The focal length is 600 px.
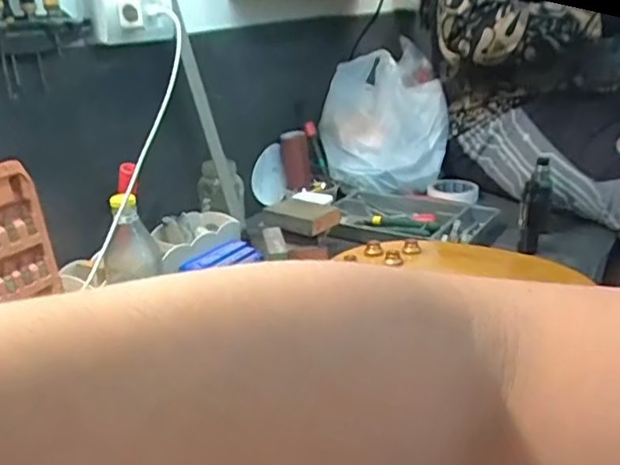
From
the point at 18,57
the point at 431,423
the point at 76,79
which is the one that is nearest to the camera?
the point at 431,423

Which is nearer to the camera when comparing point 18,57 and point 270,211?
point 18,57

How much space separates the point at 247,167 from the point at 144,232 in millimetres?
484

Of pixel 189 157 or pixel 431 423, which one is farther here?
pixel 189 157

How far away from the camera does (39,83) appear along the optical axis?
0.732 m

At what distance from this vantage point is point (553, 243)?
37.65 inches

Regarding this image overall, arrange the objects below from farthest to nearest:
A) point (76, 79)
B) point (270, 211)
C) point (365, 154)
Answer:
point (365, 154) → point (270, 211) → point (76, 79)

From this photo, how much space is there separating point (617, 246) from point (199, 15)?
784 mm

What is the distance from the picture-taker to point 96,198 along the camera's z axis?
31.38 inches

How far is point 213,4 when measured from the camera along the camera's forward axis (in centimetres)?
100.6

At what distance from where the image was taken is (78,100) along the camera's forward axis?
30.74 inches

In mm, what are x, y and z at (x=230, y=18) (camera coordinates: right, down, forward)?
(-136, -365, 1031)

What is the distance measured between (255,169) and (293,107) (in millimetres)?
138

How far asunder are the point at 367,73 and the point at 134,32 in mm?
624

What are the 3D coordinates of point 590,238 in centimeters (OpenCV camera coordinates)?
(45.1, 1.0, 97.2)

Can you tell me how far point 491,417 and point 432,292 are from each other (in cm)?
4.5

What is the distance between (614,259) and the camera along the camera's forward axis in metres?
0.955

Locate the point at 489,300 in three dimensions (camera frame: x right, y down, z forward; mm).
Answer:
(66, 25, 221)

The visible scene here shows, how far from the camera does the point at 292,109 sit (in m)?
1.134

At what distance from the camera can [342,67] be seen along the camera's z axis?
1259 millimetres

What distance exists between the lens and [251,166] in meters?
1.155

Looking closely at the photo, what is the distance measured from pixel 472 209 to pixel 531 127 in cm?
17.0

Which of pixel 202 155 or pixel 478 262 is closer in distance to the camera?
pixel 478 262
